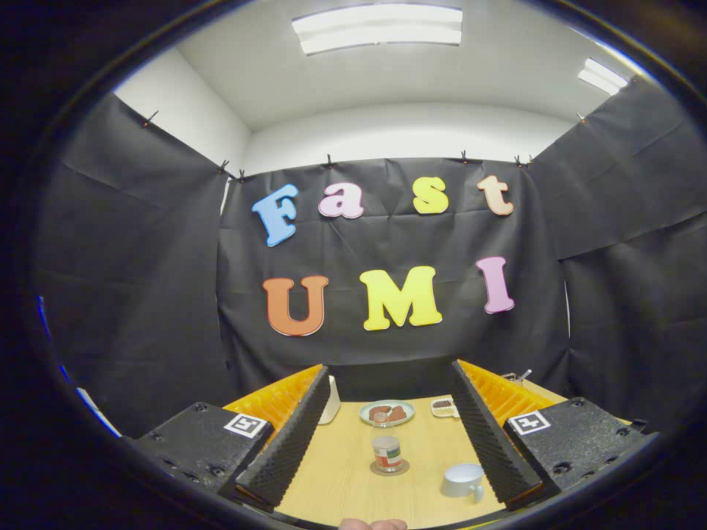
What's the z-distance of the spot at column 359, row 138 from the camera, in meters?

1.73

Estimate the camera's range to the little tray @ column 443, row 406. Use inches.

26

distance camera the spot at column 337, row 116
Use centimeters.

193

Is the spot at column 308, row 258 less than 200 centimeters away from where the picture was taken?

yep

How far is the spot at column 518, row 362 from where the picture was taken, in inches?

35

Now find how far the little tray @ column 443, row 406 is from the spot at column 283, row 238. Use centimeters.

115

